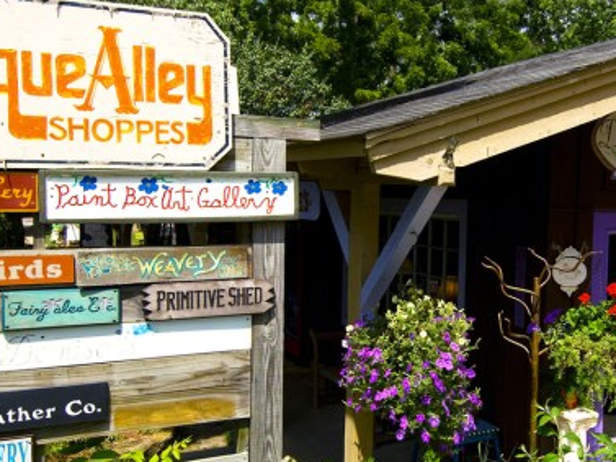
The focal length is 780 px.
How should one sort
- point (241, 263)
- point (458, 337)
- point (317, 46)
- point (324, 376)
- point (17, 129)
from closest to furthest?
point (17, 129)
point (241, 263)
point (458, 337)
point (324, 376)
point (317, 46)

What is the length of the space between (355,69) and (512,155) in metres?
14.0

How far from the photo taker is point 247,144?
12.5 ft

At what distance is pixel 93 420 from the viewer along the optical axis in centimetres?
339

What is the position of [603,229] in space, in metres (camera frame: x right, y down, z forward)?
(2.29, 0.00, 6.30)

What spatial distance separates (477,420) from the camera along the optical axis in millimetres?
6110

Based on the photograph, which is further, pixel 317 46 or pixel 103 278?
pixel 317 46

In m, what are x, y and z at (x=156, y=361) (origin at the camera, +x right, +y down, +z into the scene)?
(-0.71, 0.61, 3.58)

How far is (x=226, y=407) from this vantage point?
3782 mm

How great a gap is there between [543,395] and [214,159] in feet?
11.4

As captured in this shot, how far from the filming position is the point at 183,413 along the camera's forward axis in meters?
3.65

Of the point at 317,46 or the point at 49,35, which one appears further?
the point at 317,46

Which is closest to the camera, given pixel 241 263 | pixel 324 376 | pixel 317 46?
pixel 241 263

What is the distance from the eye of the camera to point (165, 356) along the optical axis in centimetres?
361

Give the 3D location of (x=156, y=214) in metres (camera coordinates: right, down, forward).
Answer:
(-0.69, -0.07, 3.48)

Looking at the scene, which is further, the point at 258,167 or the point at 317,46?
the point at 317,46

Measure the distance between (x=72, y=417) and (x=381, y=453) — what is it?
12.4ft

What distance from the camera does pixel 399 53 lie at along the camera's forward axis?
1928 cm

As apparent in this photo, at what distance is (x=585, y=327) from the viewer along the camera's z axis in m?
5.55

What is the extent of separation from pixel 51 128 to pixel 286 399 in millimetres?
5639

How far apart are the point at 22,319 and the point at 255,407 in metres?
1.27

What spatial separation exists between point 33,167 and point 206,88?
88 centimetres

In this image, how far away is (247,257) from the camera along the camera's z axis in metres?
3.83
